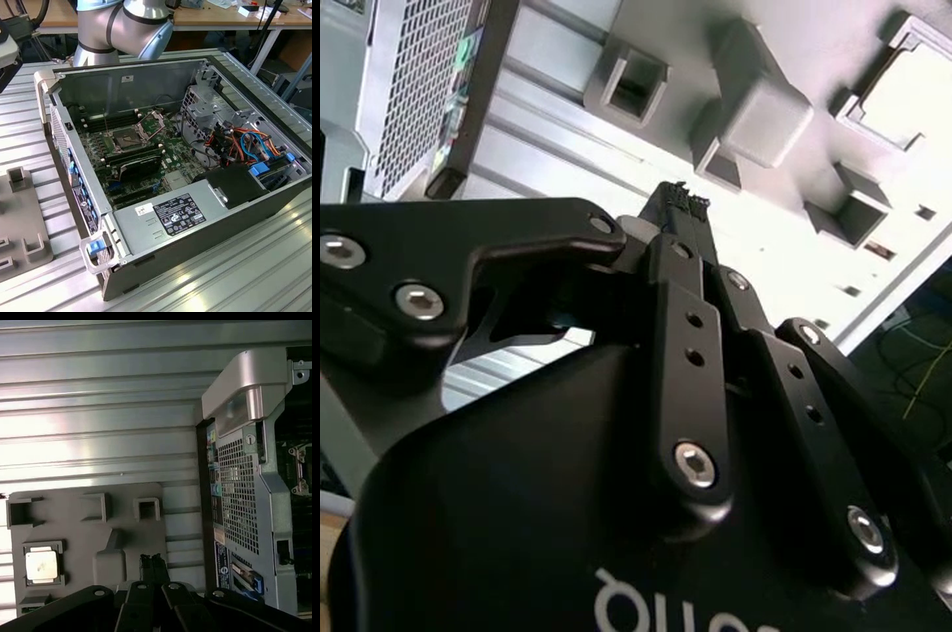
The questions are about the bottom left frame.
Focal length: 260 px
Input: how far away is the open computer case at (243, 489) from the grey fixture plate at (74, 541)
[cm]
Output: about 23.6cm
Input: how far away is point (225, 449) from the cpu at (39, 565)
[cm]
Output: about 28.4cm
Input: how far away is point (220, 388) from point (64, 601)
[cm]
Output: about 24.0cm
Input: how far away is point (177, 599) from point (49, 548)
[cm]
Output: about 28.7cm
Input: how far away is point (121, 590) from point (184, 548)
[cm]
Output: about 27.1cm
Input: what depth is the grey fixture plate at (74, 541) at
[cm]
Output: about 35.6cm
Input: Looking at this photo, is the cpu at (39, 565) or point (121, 590) farther from where the picture was taken?
Output: the cpu at (39, 565)
